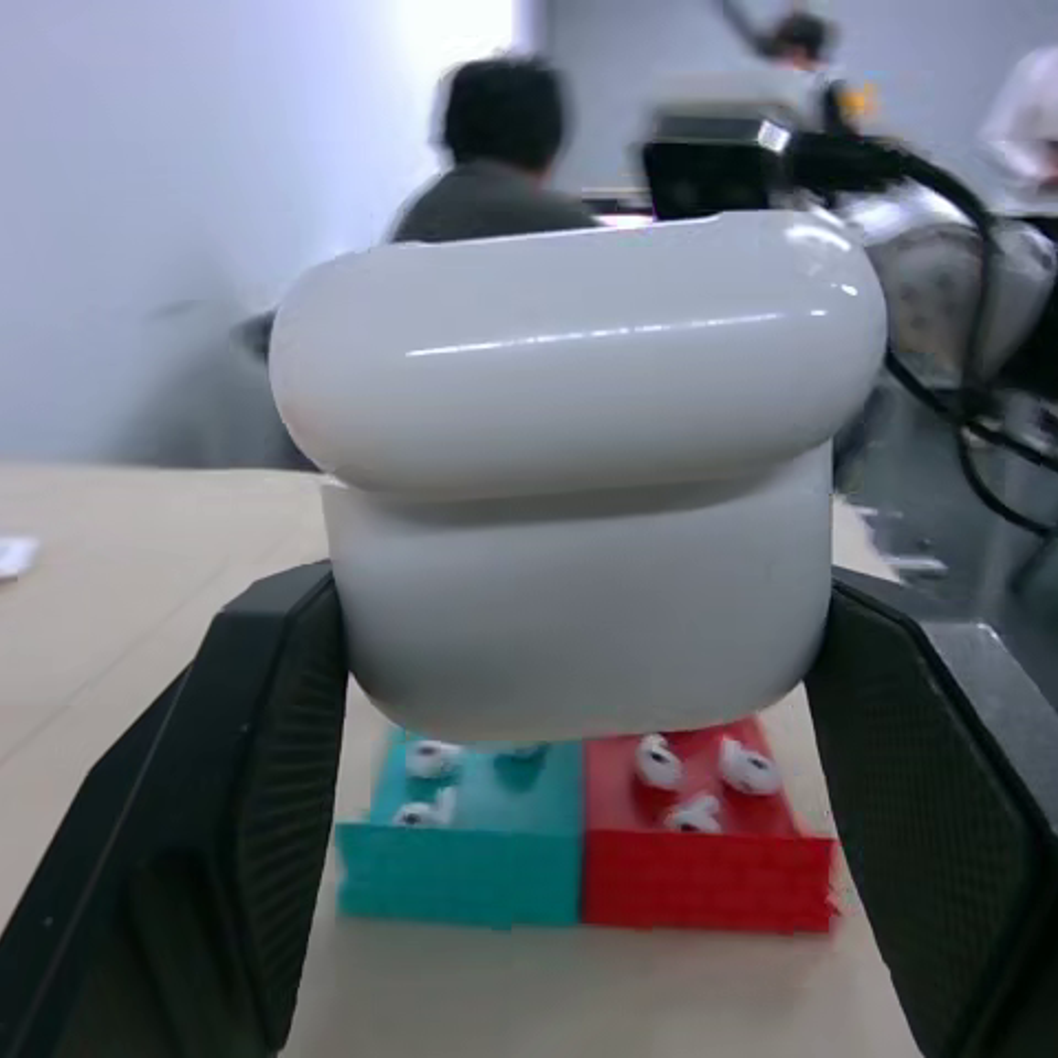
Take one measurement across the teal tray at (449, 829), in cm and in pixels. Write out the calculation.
Real span ≈ 7.2 cm
Opposite edges: (349, 823), (582, 838)
Span in the image = √((582 − 349)² + (838 − 823)²) = 233 px
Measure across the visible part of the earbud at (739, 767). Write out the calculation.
Real span ≈ 2.5 cm
Opposite edges: (718, 756), (778, 789)
Span in the image = √((778 − 718)² + (789 − 756)²) = 68 px
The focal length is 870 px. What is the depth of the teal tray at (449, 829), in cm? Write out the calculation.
Depth = focal length × real span ÷ span in the image = 870 × 7.2 ÷ 233 = 26.9 cm
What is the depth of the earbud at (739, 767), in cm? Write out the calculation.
Depth = focal length × real span ÷ span in the image = 870 × 2.5 ÷ 68 = 32.0 cm
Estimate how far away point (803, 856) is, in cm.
25.6
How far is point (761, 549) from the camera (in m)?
0.083
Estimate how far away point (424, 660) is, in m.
0.086
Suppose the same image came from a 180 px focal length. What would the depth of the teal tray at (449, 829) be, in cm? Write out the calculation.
Depth = focal length × real span ÷ span in the image = 180 × 7.2 ÷ 233 = 5.6 cm
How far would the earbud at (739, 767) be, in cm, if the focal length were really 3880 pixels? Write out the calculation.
Depth = focal length × real span ÷ span in the image = 3880 × 2.5 ÷ 68 = 142.6 cm
